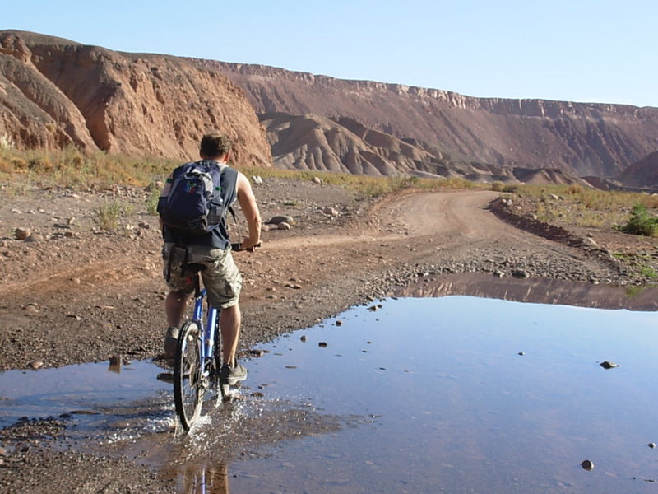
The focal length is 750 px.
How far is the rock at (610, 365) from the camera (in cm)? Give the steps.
Endpoints: (599, 363), (619, 366)
True span ≈ 18.4 cm
Span in pixels = sqrt((619 - 599)^2 + (366 - 363)^2) = 20 px
Distance = focal length * true span / span in pixels = 750 * 18.4 / 20 = 690.0 cm
